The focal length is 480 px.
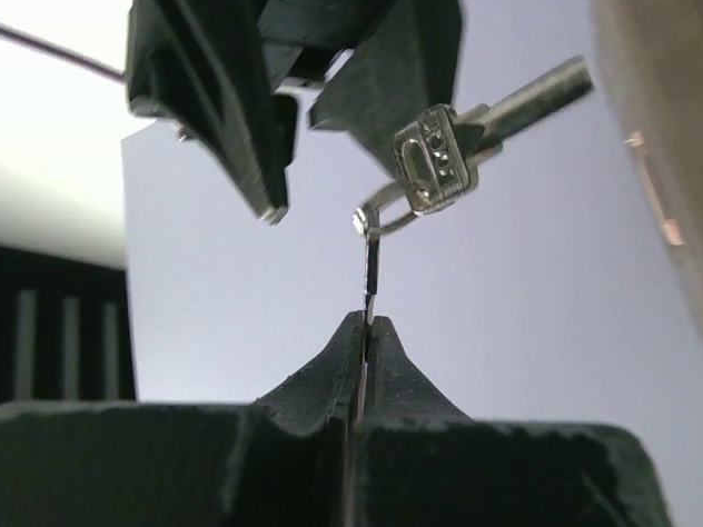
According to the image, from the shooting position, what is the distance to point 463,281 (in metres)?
0.75

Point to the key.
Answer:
(370,269)

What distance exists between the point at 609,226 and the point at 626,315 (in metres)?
0.13

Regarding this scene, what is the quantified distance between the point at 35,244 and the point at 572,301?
2009mm

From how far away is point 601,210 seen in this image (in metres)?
0.65

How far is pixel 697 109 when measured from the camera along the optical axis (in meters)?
0.37

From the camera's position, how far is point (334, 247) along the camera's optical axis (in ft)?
2.80

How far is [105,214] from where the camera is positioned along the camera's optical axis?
1.75m

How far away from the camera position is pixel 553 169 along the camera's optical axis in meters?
0.69

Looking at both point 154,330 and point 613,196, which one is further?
point 154,330

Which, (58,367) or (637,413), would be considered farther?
(58,367)

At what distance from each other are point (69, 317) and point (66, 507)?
2.31 m

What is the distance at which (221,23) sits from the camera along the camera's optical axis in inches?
4.91

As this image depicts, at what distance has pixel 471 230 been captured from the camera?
2.452ft

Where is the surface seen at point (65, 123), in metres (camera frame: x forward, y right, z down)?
(1.335, -0.754, -0.370)

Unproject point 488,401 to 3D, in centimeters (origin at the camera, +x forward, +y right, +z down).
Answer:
(70.8, 20.9, 20.9)

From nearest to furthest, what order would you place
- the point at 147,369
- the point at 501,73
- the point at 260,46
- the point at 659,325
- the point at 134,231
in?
the point at 260,46 → the point at 659,325 → the point at 501,73 → the point at 147,369 → the point at 134,231

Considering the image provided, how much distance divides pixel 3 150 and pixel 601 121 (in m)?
1.55
